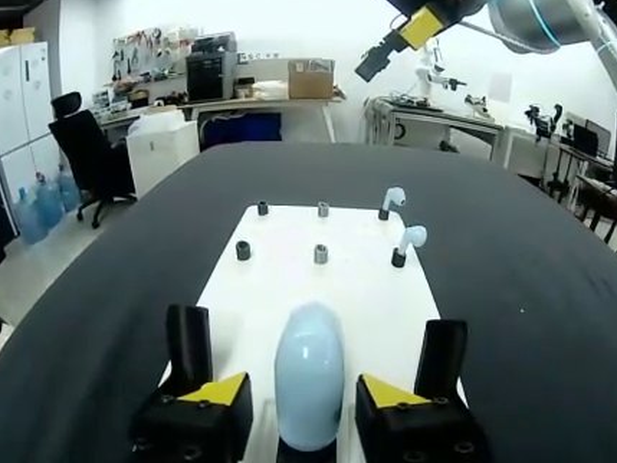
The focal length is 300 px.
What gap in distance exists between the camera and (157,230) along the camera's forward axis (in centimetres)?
29.6

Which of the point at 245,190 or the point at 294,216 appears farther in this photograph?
the point at 245,190

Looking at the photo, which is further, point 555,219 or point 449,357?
point 555,219

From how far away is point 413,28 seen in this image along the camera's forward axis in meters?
0.203

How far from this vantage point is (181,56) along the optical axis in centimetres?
261.5

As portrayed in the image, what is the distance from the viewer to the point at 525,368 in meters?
0.142

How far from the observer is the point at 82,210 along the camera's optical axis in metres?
2.309

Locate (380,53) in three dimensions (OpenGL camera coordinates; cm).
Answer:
(7.7, 19.5, -28.4)

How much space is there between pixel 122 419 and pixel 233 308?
99 mm

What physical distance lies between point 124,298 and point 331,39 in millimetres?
3011

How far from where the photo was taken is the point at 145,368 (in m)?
0.146

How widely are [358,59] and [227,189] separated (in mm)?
2762

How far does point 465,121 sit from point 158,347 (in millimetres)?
2437

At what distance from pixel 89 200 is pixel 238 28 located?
217.2cm

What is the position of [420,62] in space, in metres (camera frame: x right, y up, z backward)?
(1.041, 1.620, -2.411)

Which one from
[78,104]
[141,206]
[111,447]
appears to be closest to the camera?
[111,447]

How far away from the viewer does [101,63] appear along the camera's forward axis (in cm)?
260.6

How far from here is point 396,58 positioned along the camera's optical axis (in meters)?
2.507

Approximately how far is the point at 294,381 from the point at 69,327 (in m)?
0.195

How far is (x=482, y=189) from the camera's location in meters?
0.437

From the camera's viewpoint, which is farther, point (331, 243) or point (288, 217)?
point (288, 217)

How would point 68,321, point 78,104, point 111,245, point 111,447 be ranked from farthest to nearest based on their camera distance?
point 78,104 → point 111,245 → point 68,321 → point 111,447

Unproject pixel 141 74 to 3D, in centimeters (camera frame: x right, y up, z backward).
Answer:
(-183.5, 180.8, -268.9)
